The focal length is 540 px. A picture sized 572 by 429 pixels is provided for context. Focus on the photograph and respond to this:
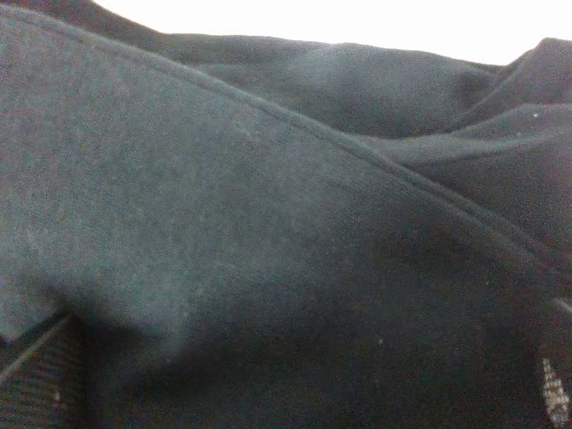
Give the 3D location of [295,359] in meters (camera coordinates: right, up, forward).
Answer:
(0.002, -0.031, 0.115)

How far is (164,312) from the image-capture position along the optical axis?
113 millimetres

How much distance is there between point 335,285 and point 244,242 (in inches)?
0.84

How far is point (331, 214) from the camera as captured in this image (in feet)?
0.382

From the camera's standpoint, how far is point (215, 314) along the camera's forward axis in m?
0.112

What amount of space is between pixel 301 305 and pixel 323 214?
0.065ft

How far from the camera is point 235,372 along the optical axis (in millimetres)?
114

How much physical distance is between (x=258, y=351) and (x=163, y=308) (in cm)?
2.2

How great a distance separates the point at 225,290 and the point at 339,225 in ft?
0.091

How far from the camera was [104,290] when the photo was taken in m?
0.115

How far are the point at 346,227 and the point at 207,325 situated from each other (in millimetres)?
36

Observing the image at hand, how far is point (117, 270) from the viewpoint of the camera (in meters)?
0.114

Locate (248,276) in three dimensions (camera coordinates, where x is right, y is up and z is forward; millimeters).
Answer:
(-8, -14, 113)

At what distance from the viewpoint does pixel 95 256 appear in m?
0.115

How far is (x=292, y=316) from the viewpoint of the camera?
0.114m

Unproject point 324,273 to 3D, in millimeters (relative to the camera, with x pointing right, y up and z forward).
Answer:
(8, -13, 115)

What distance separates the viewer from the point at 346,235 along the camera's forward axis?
0.381ft

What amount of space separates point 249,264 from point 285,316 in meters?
0.013
